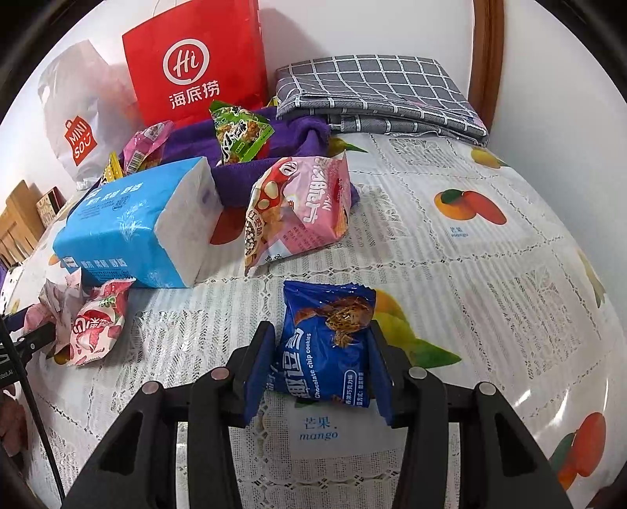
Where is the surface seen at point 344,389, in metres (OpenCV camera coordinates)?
(0.011, 0.054, 0.095)

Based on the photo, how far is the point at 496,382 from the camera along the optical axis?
93 millimetres

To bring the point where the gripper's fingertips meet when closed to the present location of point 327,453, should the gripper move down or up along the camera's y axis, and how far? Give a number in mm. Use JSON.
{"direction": "down", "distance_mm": 46}

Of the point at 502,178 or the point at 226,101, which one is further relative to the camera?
the point at 226,101

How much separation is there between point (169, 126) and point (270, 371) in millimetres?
331

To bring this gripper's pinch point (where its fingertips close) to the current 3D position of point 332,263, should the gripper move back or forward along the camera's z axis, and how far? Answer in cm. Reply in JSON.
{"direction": "forward", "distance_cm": 2.5}

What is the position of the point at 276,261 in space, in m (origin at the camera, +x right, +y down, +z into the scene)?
(-0.028, -0.003, 0.158)

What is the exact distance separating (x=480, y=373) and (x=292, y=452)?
10.3cm

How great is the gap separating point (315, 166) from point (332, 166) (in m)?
0.017

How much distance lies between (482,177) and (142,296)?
1.198ft

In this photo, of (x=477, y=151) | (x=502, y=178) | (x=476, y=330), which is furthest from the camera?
(x=477, y=151)

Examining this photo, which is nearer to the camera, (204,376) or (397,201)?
(204,376)

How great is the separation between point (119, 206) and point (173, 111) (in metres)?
0.307

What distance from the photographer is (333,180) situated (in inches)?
5.18

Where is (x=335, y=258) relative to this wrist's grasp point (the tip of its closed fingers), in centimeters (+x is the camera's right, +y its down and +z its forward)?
(1.0, -4.2, 2.7)

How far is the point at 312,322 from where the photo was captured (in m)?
0.110

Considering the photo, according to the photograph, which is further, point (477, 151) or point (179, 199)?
point (477, 151)

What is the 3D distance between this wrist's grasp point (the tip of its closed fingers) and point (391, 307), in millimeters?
42

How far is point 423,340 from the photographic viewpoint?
116mm

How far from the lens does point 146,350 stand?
0.115m

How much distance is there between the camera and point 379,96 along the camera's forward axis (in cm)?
27.9

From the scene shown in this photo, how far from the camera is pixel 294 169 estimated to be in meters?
0.129

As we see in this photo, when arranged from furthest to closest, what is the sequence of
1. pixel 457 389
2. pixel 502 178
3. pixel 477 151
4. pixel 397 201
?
pixel 477 151 > pixel 502 178 > pixel 397 201 > pixel 457 389

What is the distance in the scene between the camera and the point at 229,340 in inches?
4.80

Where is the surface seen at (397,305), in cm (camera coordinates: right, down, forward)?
(4.5, 2.2, 13.1)

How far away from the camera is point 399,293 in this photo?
5.36 inches

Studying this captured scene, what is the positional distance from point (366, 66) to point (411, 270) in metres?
0.423
